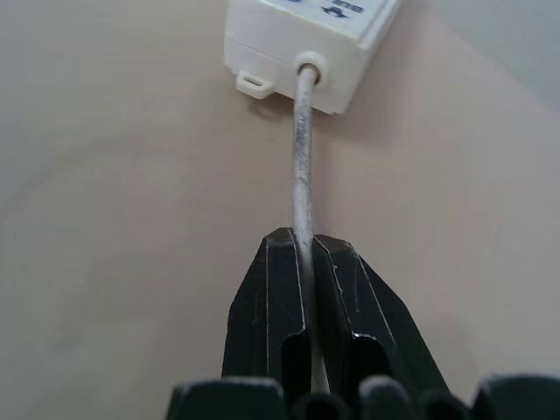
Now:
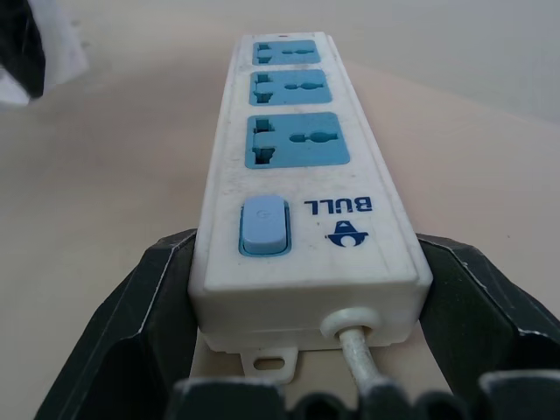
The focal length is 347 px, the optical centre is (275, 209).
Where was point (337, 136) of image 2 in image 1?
out of view
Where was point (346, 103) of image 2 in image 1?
out of view
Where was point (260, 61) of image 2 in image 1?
out of view
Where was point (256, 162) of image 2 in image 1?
out of view
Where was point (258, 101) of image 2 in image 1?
out of view
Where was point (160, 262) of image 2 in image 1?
on the gripper
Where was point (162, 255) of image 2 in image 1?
on the gripper
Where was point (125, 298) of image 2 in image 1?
on the gripper
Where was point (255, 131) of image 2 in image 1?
out of view
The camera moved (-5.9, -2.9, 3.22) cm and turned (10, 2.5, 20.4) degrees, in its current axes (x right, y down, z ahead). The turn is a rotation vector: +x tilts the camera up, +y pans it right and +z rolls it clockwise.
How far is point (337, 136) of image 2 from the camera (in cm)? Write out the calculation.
Match in image 1: out of view, so can't triangulate
Depth ≈ 12.0 cm
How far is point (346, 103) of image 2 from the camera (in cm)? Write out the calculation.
Match in image 1: out of view, so can't triangulate
Depth ≈ 13.7 cm
